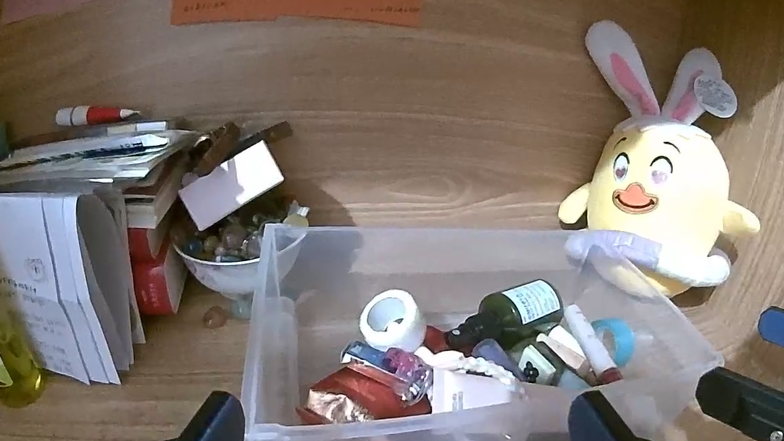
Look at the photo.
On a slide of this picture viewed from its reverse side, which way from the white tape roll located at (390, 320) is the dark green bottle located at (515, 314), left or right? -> left
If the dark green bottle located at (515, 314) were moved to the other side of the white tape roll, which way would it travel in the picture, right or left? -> left
